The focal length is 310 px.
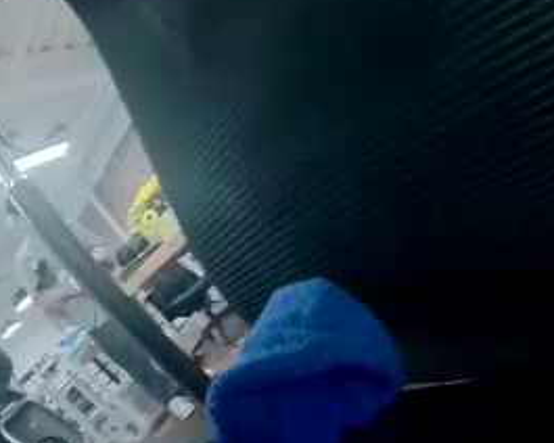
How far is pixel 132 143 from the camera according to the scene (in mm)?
3401

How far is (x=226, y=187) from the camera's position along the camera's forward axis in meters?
0.15

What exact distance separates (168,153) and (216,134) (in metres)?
0.04

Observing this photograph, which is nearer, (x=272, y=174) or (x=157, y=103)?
(x=272, y=174)

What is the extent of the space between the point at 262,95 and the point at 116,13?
0.15m

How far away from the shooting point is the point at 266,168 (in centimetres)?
13.3

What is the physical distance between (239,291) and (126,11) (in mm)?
193

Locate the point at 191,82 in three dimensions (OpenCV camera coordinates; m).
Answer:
(-0.042, -0.068, 0.148)

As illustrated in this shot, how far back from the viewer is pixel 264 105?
4.97 inches

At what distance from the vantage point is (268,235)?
0.457 ft

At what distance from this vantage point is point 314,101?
4.48 inches

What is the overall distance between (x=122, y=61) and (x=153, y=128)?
6.2 centimetres

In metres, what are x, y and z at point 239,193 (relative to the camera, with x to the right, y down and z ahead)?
(-0.017, -0.013, 0.143)

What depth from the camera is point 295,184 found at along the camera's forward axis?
0.417 ft

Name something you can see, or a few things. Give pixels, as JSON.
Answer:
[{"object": "mesh backrest", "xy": [504, 5]}, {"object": "cloth", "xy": [297, 372]}]

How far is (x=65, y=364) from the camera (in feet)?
6.28

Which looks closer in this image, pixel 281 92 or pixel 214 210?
pixel 281 92
